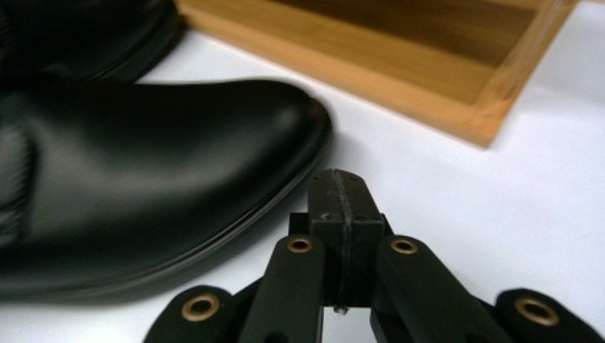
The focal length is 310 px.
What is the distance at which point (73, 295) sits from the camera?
0.454 feet

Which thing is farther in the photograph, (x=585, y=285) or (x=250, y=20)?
(x=250, y=20)

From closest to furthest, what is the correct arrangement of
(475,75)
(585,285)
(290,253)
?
(290,253) < (585,285) < (475,75)

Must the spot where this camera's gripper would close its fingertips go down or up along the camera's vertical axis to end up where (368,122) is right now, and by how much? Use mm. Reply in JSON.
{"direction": "up", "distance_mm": 41}

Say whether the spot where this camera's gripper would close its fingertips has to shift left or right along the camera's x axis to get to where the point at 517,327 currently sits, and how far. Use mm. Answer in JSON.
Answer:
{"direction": "right", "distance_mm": 27}

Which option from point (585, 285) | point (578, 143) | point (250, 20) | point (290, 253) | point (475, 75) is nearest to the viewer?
point (290, 253)

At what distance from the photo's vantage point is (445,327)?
48 mm

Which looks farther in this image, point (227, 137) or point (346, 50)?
point (346, 50)

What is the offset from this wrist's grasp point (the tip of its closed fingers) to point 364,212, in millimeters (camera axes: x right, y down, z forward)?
(8, 2, -31)

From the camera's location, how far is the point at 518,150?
17.6 cm

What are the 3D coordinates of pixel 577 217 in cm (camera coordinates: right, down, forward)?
(13.4, 2.2, 14.9)

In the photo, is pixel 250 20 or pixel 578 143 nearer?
pixel 578 143

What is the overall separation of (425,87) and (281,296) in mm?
193

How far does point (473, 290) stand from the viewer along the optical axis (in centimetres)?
13.4

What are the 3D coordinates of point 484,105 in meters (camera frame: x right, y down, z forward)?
(0.112, -0.041, 0.188)

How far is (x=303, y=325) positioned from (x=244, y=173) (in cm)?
9.8

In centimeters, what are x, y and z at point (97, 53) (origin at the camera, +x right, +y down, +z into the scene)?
(-15.7, -9.2, 23.7)

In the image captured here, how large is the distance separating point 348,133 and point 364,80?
44 mm

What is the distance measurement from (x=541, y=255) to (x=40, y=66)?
0.322 metres

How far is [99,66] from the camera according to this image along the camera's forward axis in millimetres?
238

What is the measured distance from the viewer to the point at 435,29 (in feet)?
0.820

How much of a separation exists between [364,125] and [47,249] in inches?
6.98

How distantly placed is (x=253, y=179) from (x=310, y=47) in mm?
155

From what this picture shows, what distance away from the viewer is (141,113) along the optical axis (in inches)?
6.12

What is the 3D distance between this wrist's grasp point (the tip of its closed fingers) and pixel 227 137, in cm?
6.0

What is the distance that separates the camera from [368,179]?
0.175m

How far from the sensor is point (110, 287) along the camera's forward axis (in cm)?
13.7
